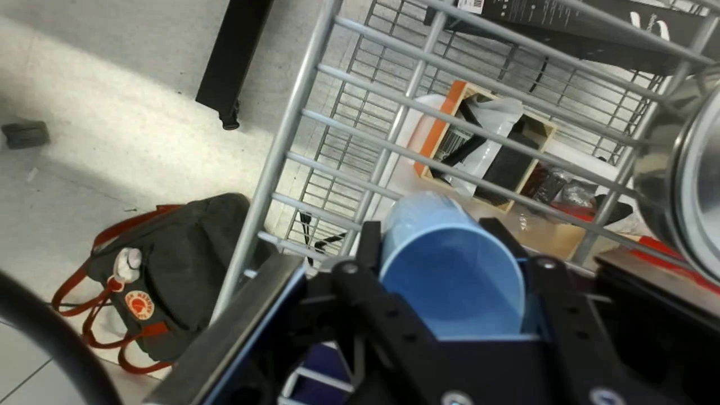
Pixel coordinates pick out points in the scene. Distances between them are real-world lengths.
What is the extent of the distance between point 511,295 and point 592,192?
0.48 meters

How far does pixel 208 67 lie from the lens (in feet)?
2.42

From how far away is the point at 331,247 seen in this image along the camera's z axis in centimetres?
90.4

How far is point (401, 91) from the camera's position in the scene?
0.80m

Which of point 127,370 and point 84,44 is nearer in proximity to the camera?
point 84,44

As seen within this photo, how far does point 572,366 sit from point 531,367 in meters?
0.01

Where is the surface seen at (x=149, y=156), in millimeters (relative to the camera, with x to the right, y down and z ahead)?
(-428, -95, 842)

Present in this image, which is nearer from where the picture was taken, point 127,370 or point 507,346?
point 507,346

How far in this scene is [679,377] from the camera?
100 mm

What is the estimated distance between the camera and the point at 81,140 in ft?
2.73

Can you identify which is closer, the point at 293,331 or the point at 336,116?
the point at 293,331

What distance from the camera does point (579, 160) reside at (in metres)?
0.55

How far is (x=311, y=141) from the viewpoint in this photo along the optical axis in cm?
84.3

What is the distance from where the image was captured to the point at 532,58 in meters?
0.79

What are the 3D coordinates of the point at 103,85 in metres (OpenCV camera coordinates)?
(-0.501, -0.231, 0.808)

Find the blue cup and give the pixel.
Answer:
[450,280]

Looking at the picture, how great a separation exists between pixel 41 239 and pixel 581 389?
1.08 metres

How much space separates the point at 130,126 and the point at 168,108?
0.286 ft
